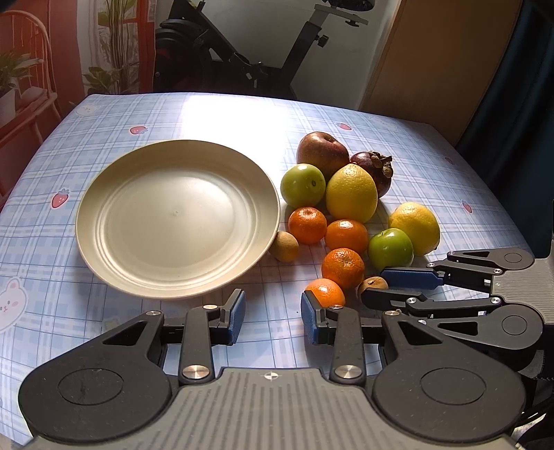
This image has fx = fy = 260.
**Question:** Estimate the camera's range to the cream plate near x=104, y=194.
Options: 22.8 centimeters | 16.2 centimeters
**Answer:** 22.8 centimeters

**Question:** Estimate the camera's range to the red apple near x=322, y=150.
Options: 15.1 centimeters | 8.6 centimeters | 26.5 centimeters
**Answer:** 26.5 centimeters

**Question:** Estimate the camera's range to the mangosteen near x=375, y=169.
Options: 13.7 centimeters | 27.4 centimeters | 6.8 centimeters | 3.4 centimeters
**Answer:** 27.4 centimeters

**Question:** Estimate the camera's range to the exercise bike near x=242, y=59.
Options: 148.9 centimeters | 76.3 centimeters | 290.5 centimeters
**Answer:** 76.3 centimeters

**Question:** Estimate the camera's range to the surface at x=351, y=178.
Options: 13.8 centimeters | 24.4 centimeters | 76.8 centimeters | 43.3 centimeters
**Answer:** 24.4 centimeters

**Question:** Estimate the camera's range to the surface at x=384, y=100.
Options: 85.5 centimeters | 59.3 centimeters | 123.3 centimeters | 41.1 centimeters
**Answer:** 59.3 centimeters

